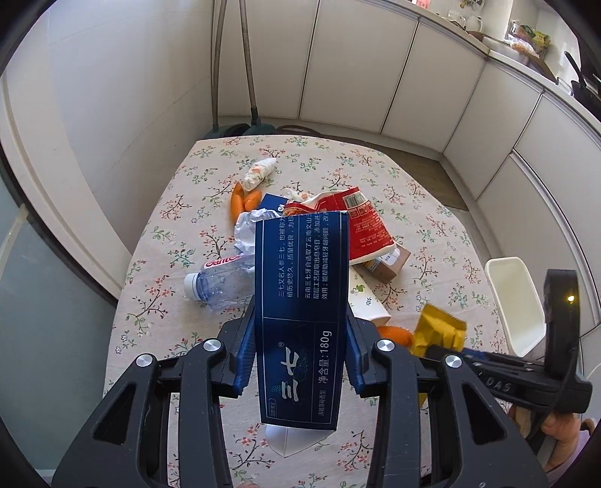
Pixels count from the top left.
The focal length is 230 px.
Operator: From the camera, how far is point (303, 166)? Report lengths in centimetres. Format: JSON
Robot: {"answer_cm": 41.8}
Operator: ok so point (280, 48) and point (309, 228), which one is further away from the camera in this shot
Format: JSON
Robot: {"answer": "point (280, 48)"}
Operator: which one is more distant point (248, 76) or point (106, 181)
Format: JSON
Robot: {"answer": "point (248, 76)"}
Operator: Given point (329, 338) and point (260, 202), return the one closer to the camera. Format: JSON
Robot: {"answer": "point (329, 338)"}
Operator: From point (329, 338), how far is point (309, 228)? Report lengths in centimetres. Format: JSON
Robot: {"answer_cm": 4.8}
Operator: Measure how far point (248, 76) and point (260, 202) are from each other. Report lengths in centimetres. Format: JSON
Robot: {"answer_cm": 56.8}
